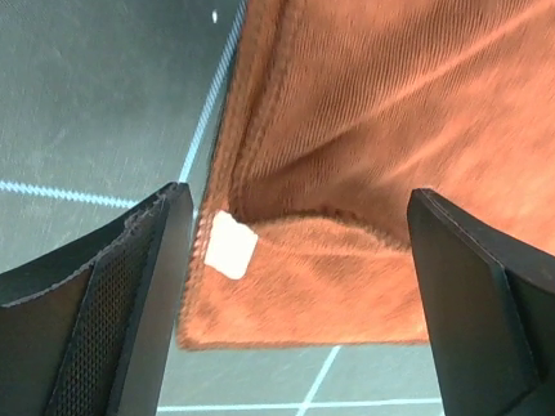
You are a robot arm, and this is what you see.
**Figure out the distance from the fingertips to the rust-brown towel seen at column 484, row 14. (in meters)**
About 0.096 meters from the rust-brown towel seen at column 484, row 14.

